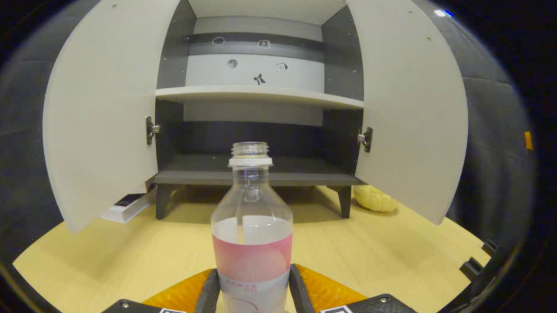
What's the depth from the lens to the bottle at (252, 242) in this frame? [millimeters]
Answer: 96 millimeters
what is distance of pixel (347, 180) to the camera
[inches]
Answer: 16.8 inches
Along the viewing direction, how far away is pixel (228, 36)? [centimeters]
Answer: 57.8 centimeters
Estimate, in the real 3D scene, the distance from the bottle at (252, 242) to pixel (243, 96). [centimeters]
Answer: 40.4 centimeters
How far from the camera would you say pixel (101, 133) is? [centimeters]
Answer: 16.7 centimeters
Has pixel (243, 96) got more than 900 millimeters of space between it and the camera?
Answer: no
